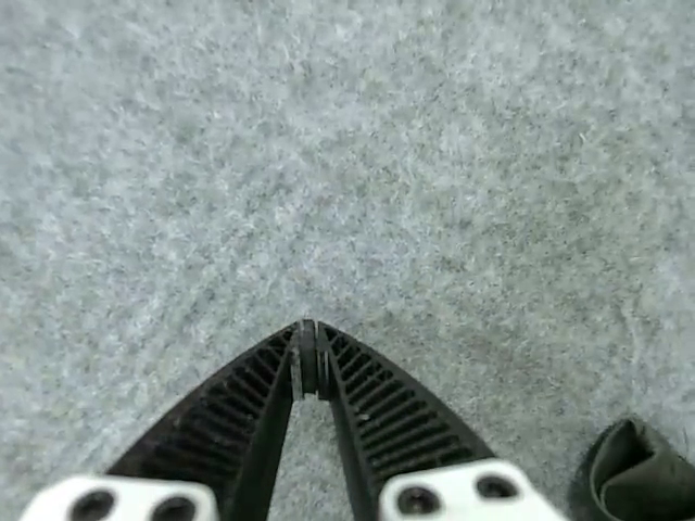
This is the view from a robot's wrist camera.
- pixel <556, 233> distance to camera (inches): 6
- extra camera distance pixel <508, 64> compared to pixel <134, 496> (inches): 3
- pixel <130, 157>–pixel <508, 64> distance (inches): 5
